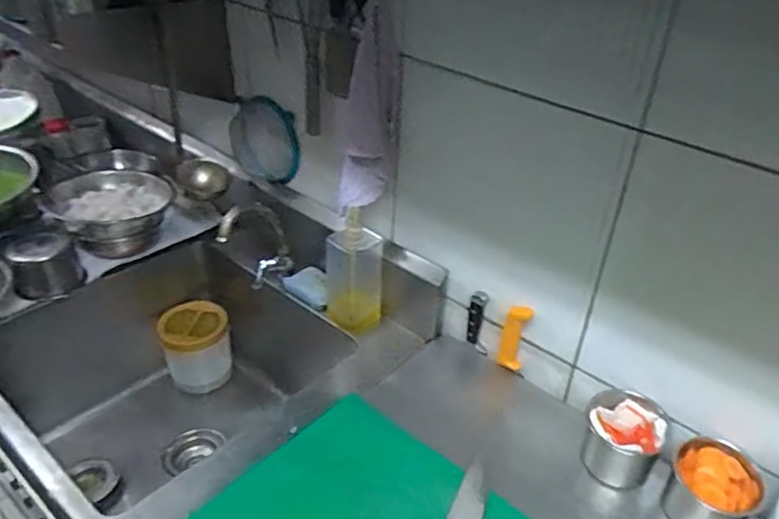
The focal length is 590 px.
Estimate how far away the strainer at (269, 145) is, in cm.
133.9
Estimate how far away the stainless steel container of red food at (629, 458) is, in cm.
93.1
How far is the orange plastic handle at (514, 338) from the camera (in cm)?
107.3
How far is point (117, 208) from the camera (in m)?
1.298
